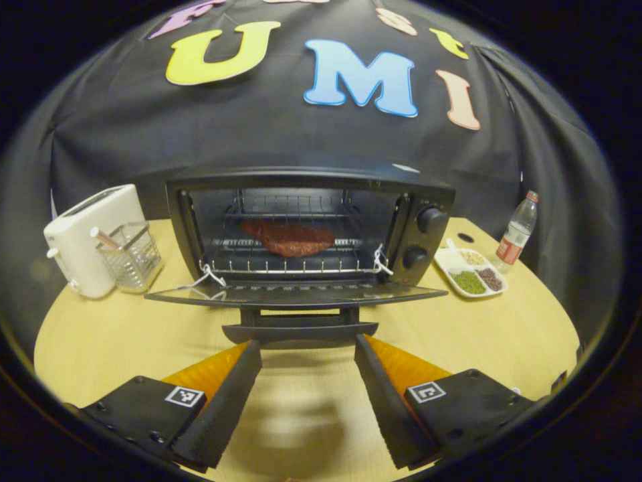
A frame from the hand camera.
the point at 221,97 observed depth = 39cm.
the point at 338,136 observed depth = 50cm.
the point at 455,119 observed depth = 51cm.
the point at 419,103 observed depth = 47cm.
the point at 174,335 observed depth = 22cm.
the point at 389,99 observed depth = 46cm.
